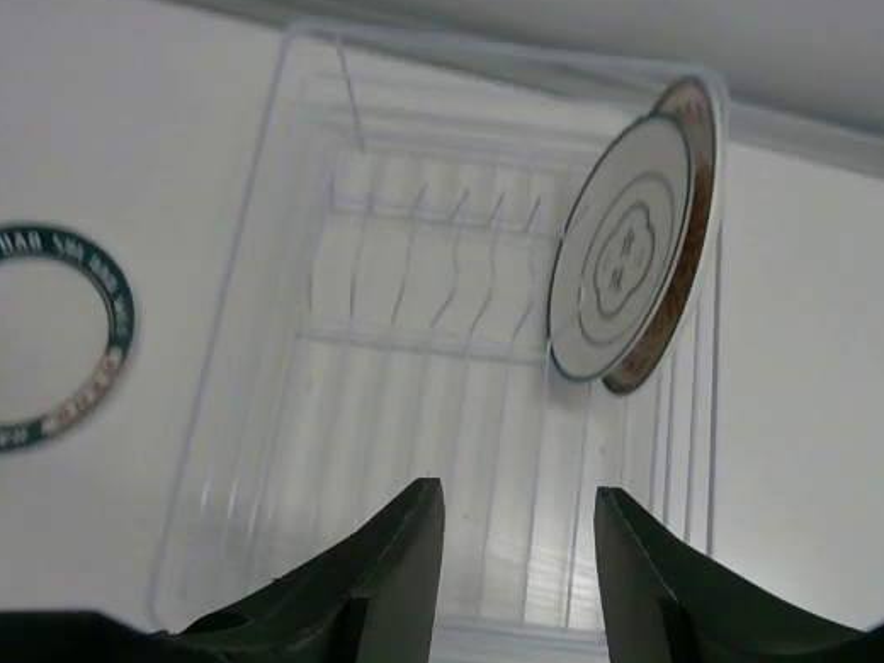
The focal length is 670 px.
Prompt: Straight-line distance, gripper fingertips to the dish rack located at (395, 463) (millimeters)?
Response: The gap is 353 mm.

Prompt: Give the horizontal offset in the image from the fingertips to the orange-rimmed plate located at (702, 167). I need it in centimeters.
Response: Something like 10.3 cm right.

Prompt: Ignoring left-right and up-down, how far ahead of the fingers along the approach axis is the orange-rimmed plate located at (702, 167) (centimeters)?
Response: About 25.6 cm.

